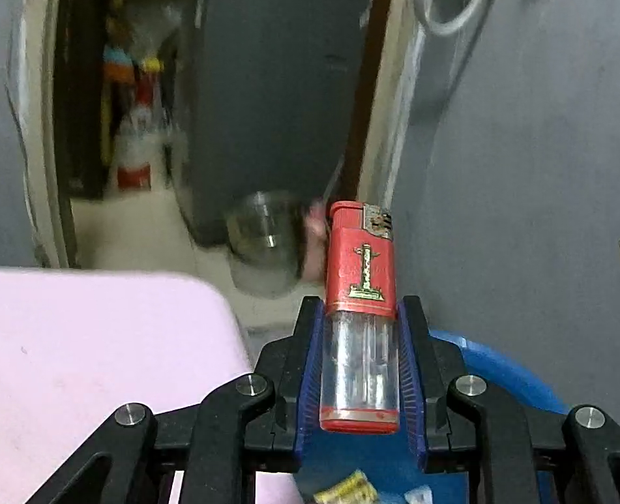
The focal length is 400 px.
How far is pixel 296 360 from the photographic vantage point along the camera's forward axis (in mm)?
93

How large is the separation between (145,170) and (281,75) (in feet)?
2.562

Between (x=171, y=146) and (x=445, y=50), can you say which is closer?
(x=445, y=50)

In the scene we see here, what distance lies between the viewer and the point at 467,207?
0.789 meters

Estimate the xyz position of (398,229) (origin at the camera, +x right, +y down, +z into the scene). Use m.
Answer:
(0.215, -0.055, 0.962)

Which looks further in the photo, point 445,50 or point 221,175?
point 221,175

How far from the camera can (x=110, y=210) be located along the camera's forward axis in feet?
4.530

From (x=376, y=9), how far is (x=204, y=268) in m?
0.849

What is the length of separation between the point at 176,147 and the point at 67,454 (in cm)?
136.2

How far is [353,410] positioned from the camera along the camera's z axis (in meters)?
0.105

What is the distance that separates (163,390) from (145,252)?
1.084 metres

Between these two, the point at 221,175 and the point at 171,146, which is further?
the point at 171,146

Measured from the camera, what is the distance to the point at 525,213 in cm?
64.6

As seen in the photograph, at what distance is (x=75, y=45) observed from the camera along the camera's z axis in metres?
1.088

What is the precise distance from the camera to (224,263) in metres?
1.205

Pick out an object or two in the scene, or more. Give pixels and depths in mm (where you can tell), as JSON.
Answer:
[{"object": "red lighter", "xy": [360, 322], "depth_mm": 118}, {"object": "pink table", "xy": [49, 394], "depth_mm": 187}, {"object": "blue bin", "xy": [512, 381]}]

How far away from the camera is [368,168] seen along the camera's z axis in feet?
2.894

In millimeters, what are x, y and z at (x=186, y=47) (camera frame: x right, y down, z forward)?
(-413, -635, 1113)
